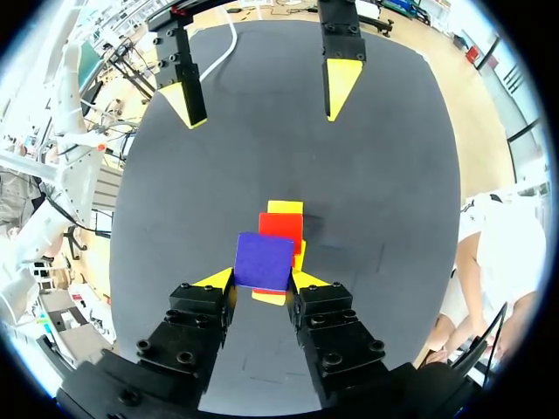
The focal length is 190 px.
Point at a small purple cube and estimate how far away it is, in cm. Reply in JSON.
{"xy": [265, 257], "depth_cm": 9.2}
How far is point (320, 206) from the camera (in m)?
0.24
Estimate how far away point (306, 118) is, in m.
0.26
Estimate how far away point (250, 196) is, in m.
0.26
